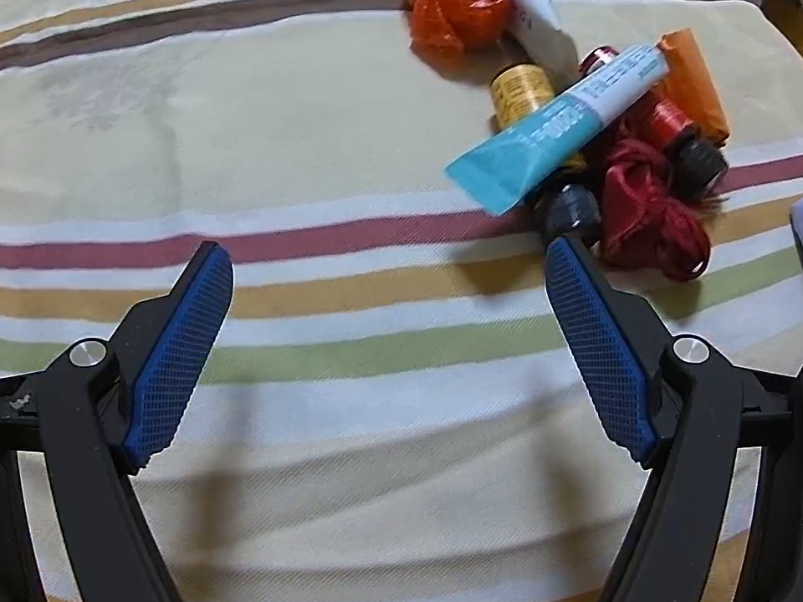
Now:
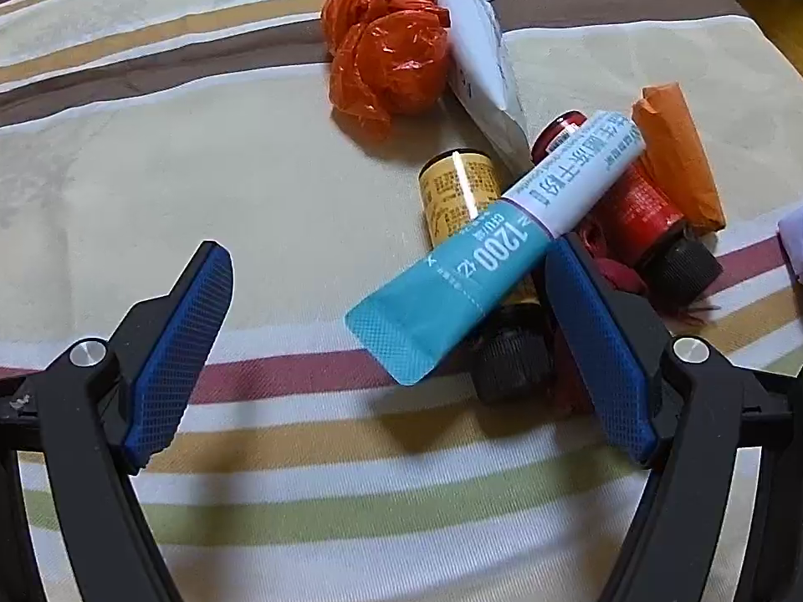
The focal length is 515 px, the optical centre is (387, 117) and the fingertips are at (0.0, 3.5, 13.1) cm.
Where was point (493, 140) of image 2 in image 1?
[545, 64]
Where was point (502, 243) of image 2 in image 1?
[564, 120]
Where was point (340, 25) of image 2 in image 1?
out of view
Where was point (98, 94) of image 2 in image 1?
[195, 27]
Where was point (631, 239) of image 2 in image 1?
[655, 135]
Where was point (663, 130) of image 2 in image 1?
[679, 62]
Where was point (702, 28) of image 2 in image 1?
[714, 7]
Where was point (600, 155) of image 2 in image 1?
[634, 69]
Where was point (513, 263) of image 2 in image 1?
[572, 134]
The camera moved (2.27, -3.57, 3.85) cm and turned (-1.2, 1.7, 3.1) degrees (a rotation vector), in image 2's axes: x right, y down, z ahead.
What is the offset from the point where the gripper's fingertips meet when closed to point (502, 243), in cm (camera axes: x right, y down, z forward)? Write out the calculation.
Match in image 1: (564, 120)
Lens distortion: small
Corrected for the turn = (564, 120) rotated by (1.2, -1.7, -3.1) degrees = (547, 100)
Disparity in y = 100 - 243 = -143 px
Pixels from centre = 100 - 117 = -17 px
Depth = (focal length * move down - pixels from centre * move ahead) / disparity = (515 * (-3.57) - (-17) * 3.85) / (-143) = (-1838.55 - (-65.45)) / (-143) = -1773.1 / (-143) = 12.4 cm
Right of the camera ~ 2.9 cm
Down from the camera ~ 3.2 cm
Offset = (right, down, depth) - fingertips = (2.9, 3.2, 12.4) - (0.0, 3.5, 13.1) = (2.9, -0.3, -0.7) cm
Between the fingers? maybe
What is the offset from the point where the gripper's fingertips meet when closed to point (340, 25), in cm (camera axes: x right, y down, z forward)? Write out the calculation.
Match in image 1: out of view, so can't triangulate
Estimated depth ~ 19.1 cm
Right of the camera = (x - centre x) * depth / focal length = (340 - 387) * 19.1 / 515 = -1.7 cm
Down from the camera = (y - centre y) * depth / focal length = (25 - 117) * 19.1 / 515 = -3.4 cm
Offset = (right, down, depth) - fingertips = (-1.7, -3.4, 19.1) - (0.0, 3.5, 13.1) = (-1.7, -6.9, 6.0) cm
Between the fingers? no
